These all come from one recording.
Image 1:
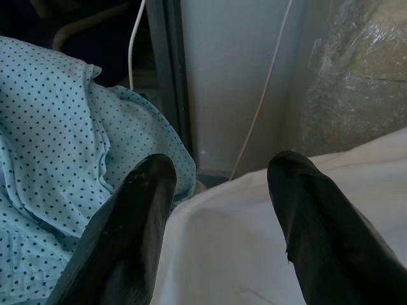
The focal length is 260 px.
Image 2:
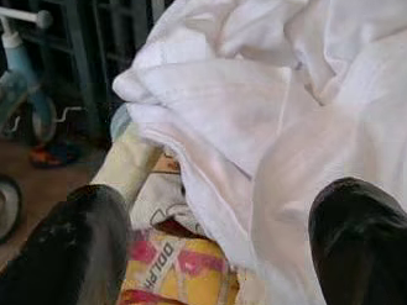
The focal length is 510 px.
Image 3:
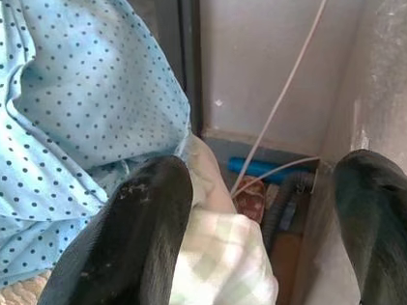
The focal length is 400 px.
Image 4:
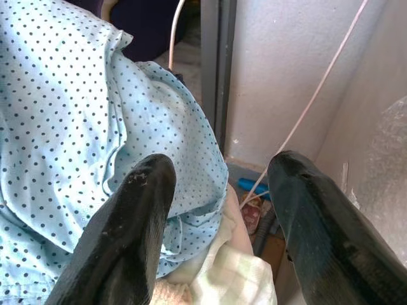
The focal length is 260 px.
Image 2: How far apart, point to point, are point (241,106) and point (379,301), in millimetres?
181
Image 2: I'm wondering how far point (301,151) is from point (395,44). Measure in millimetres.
62
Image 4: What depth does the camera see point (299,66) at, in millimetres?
665
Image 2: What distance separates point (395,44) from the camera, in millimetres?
218
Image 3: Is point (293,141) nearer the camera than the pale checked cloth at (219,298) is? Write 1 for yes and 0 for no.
0
